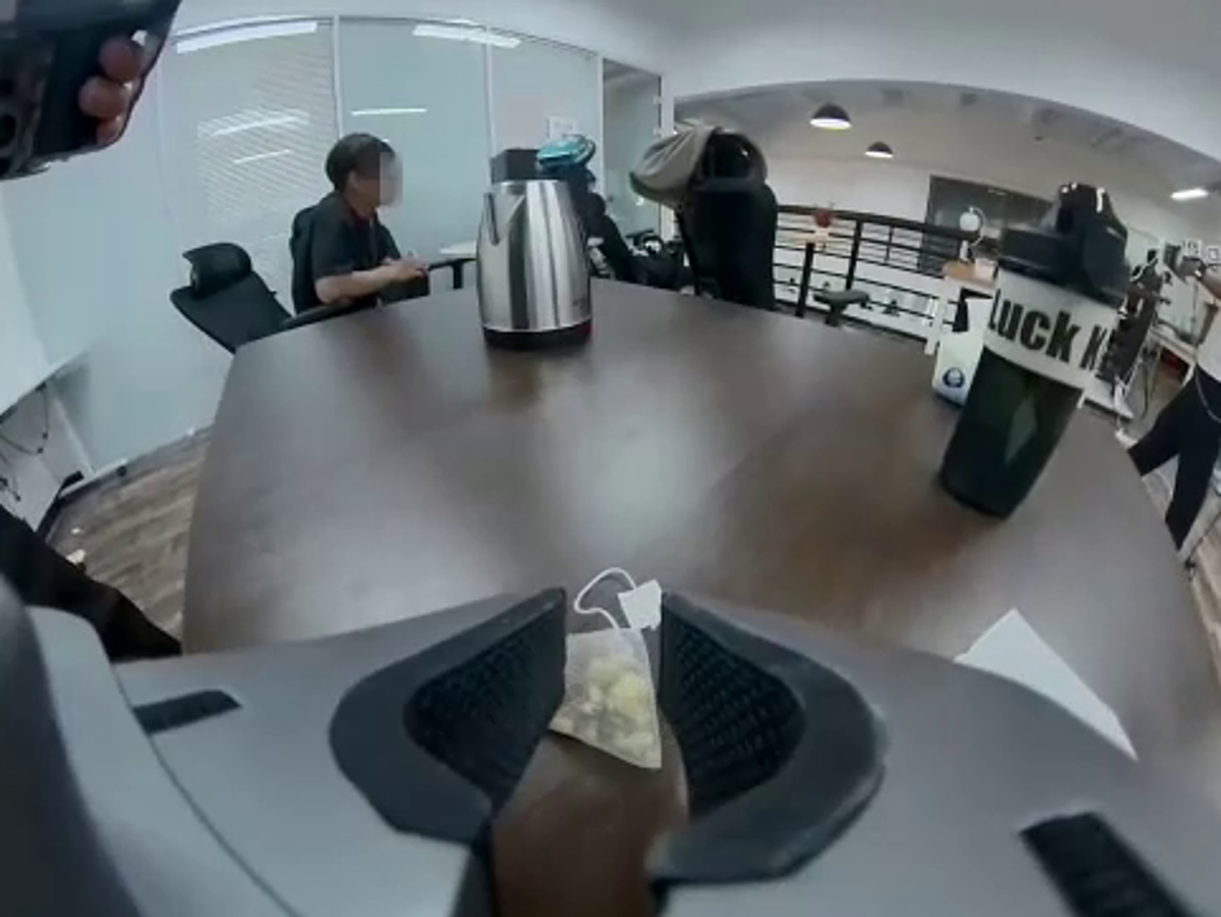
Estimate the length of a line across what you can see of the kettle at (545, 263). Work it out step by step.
Actual size ≈ 13.8 cm
Edges: (477, 263), (586, 263)
Size in pixels = 586 - 477 = 109 px
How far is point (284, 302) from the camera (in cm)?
195.3
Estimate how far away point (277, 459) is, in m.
0.267
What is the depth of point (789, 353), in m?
0.476
